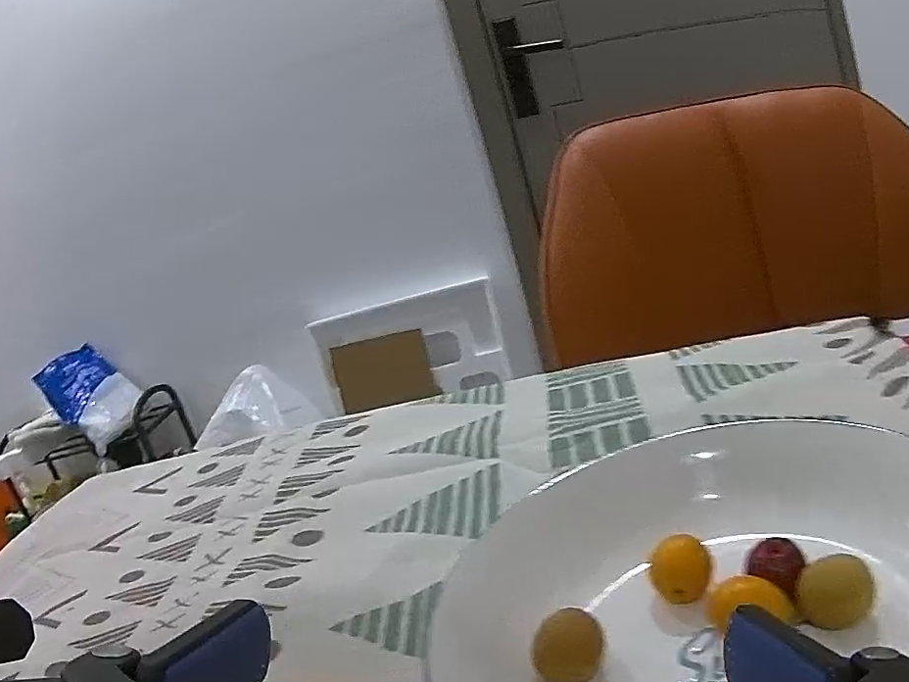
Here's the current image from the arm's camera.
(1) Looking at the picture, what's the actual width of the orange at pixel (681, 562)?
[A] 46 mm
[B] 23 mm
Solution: B
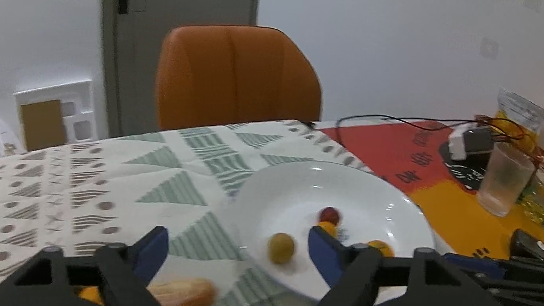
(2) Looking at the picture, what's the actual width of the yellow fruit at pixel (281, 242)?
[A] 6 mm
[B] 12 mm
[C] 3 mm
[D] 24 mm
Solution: D
